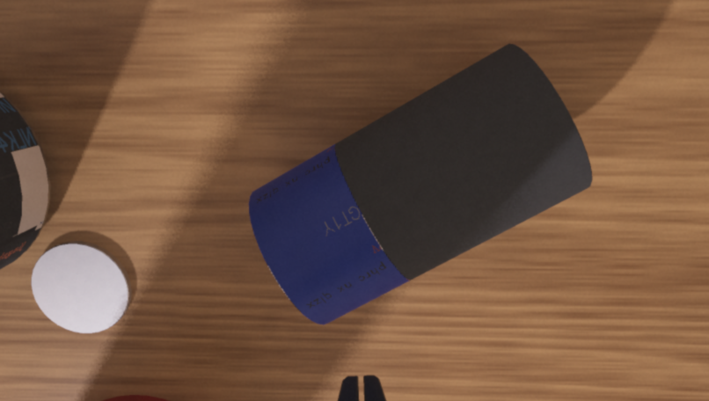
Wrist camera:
camera to point [707, 88] longer than camera to the battery near [420, 185]? Reply YES or NO. Answer: YES
Report the depth value at the coin near [81, 287]. Answer: 13.5 centimetres
Of the two, point [249, 186] and point [369, 253], which is closest to the camera? Answer: point [369, 253]
